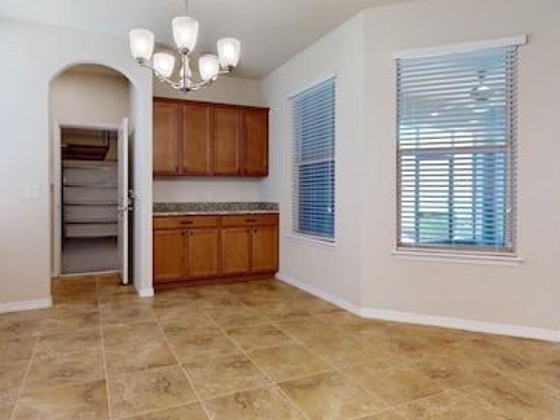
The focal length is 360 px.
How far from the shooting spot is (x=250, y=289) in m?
4.22

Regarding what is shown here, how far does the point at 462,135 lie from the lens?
3.15 metres

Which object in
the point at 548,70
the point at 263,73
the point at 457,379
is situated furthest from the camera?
the point at 263,73

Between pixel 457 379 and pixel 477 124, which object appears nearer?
pixel 457 379

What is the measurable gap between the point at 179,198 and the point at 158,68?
2.54 m

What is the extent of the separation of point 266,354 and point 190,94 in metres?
3.39

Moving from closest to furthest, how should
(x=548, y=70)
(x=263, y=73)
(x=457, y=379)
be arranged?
(x=457, y=379), (x=548, y=70), (x=263, y=73)

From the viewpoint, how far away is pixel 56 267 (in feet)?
14.9

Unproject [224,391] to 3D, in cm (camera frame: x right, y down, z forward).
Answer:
(-33, 101, 203)

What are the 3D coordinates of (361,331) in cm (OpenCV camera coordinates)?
(63, 97, 303)

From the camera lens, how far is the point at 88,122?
4457 mm

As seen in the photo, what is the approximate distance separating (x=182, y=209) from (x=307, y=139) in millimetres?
1738

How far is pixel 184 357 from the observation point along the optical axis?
242 cm

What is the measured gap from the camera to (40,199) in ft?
10.5

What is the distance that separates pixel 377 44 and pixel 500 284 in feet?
7.38

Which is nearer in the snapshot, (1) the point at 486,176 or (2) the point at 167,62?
(2) the point at 167,62

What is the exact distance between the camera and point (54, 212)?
14.8 feet

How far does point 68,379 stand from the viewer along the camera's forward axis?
206cm

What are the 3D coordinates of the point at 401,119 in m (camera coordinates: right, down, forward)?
(1.04, -0.80, 3.24)

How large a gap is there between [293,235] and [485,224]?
6.55 ft

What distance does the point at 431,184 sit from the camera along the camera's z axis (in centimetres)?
324

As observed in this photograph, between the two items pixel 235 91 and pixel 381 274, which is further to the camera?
pixel 235 91

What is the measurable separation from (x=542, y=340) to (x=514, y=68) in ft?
6.90
